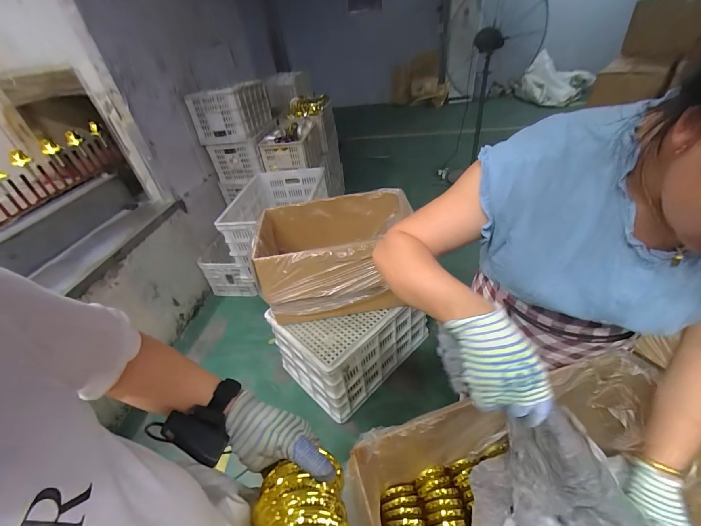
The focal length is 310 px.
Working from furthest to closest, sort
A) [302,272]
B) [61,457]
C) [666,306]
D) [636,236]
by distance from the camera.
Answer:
[302,272]
[666,306]
[636,236]
[61,457]

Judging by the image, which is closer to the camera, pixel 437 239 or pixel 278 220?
pixel 437 239

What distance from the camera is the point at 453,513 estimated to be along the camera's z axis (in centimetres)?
72.0

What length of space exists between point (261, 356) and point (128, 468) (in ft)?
5.474

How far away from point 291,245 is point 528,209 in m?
1.183

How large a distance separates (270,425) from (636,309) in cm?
53.1

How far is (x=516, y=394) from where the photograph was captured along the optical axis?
333 millimetres

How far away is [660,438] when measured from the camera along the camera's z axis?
507 millimetres

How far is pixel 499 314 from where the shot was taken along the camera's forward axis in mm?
366

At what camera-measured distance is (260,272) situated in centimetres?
114.9

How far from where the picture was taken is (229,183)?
7.051ft

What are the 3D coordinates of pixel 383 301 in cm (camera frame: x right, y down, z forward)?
(14.0, 16.6, 132.9)

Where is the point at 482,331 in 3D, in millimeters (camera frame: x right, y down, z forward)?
(152, 78, 360)

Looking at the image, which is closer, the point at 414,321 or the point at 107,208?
the point at 414,321

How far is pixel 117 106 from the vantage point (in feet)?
5.193

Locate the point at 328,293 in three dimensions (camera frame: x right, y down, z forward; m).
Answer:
(-0.085, 0.119, 1.201)

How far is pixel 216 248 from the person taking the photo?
204.2 cm

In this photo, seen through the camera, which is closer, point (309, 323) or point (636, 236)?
point (636, 236)

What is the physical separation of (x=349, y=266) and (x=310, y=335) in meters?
0.378

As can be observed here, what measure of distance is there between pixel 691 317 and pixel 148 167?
220.5 centimetres

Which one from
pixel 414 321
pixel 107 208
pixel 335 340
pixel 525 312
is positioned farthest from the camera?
pixel 107 208

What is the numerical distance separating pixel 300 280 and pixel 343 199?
46.2cm

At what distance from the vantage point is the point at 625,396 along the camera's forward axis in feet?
2.151
